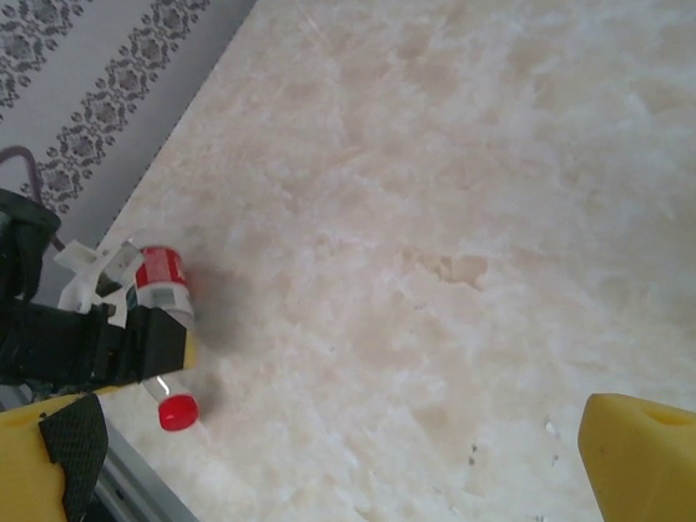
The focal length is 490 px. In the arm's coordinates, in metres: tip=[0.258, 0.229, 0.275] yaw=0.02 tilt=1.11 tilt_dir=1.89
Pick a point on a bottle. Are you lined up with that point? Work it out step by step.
Bottle: at (160, 284)
Spot straight below the gripper: (570, 506)
Gap right in the picture ≈ -0.295 m
Gap up in the picture ≈ 0.186 m
Picture right, in the arm's axes = (cos(yaw), sin(yaw)) = (cos(0.02), sin(0.02)) = (1.000, 0.020)
Picture up, in the arm's axes = (-sin(yaw), cos(yaw)) = (-0.020, 1.000)
Move = gap right × picture right + gap up × picture up = -0.295 × (1.000, 0.020) + 0.186 × (-0.020, 1.000) = (-0.299, 0.180) m
Target = tip + move = (0.258, 0.229) + (-0.299, 0.180) = (-0.041, 0.409) m
Distance to move = √((-0.299)² + 0.180²) = 0.349 m
Lined up (within 0.02 m)? 0.349 ≥ 0.02, so no
